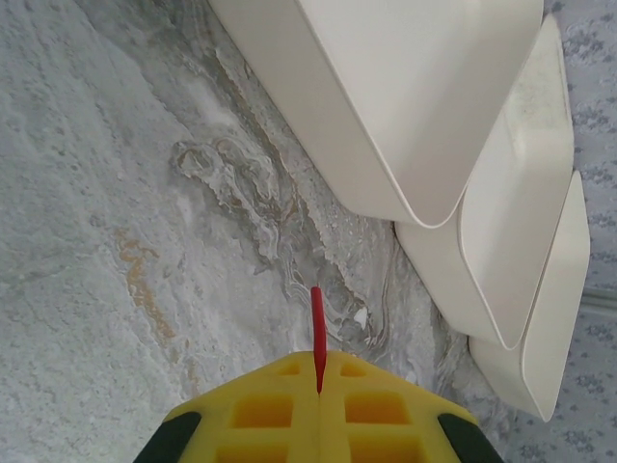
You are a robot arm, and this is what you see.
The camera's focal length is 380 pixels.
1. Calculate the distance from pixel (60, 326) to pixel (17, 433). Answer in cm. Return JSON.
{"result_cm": 5.0}
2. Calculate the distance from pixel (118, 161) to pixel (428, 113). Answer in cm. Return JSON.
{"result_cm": 30.5}
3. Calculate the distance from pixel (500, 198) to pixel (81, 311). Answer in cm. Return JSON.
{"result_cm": 56.3}
